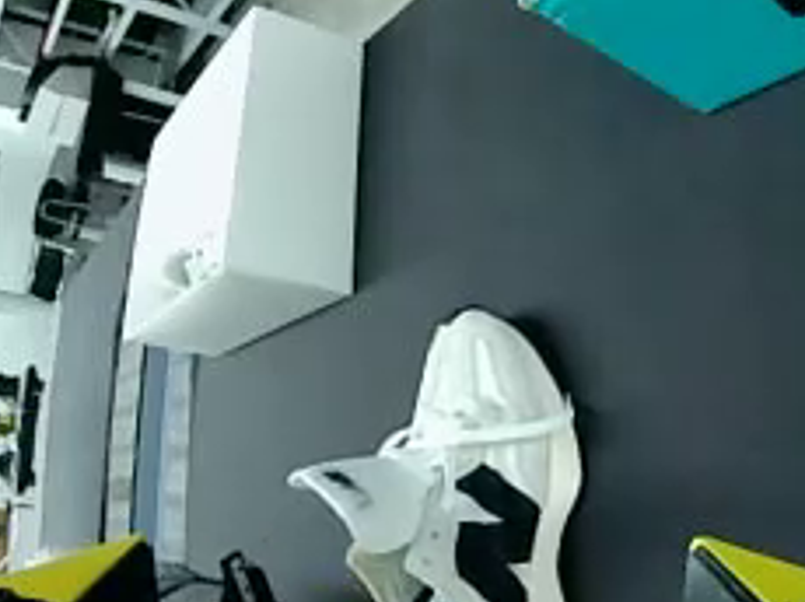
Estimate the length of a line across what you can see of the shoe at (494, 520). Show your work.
Real span ≈ 14.7 cm
Edge pixels: (352, 566), (575, 495)
Span in the image = √((575 - 352)² + (566 - 495)²) = 234 px
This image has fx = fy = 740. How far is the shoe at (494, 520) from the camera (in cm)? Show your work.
Distance = focal length × real span / span in the image = 740 × 14.7 / 234 = 46.5 cm
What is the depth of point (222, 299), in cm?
73.8
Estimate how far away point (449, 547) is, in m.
0.41
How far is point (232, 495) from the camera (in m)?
0.90
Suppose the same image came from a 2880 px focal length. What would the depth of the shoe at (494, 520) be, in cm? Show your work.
Distance = focal length × real span / span in the image = 2880 × 14.7 / 234 = 180.9 cm
